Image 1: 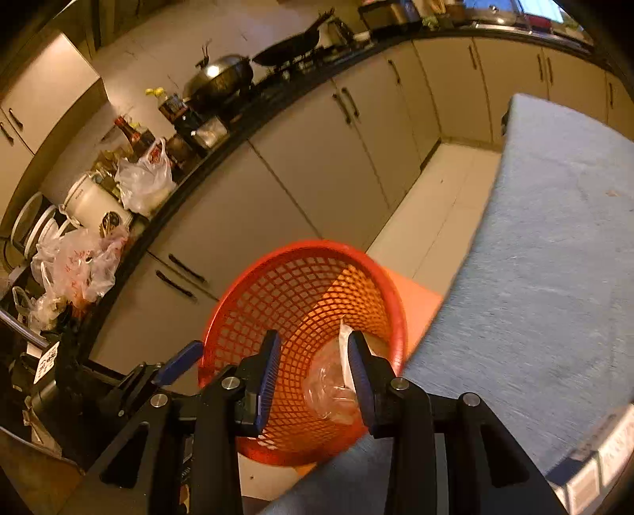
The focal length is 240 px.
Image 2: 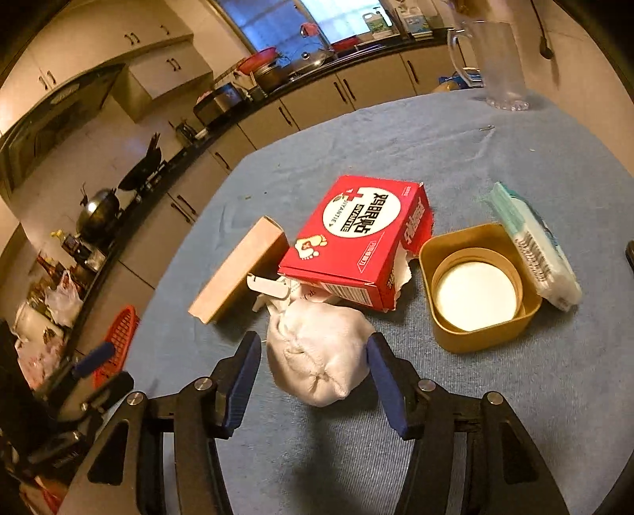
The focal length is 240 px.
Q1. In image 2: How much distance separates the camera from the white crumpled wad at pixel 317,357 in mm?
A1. ~102 mm

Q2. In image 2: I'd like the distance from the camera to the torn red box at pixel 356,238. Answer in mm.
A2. ~151 mm

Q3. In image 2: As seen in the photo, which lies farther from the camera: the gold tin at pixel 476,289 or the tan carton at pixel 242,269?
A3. the tan carton

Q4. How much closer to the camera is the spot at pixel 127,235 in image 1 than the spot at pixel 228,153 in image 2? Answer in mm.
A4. 777 mm

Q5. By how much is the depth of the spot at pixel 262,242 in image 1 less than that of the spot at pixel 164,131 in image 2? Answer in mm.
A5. 629 mm

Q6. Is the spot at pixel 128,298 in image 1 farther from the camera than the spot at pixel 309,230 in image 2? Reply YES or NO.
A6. YES

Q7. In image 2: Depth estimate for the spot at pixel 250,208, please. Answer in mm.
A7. ~340 mm

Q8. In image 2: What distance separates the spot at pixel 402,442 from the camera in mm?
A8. ~98 mm

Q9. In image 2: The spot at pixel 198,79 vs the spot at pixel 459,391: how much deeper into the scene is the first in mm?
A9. ~1232 mm

